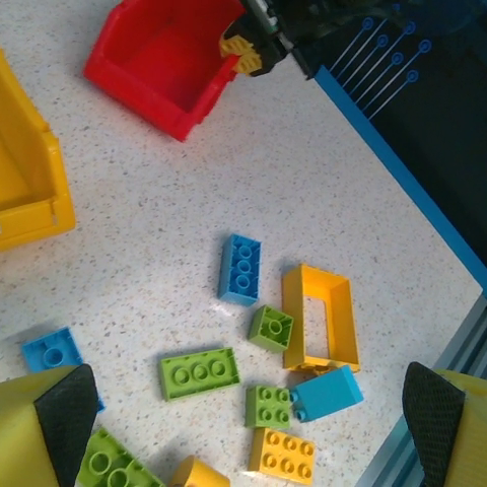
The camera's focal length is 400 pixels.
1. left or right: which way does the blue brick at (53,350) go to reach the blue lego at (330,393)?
Right.
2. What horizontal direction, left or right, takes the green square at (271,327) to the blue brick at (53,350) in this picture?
Left.
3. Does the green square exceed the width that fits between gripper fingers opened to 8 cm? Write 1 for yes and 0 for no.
0
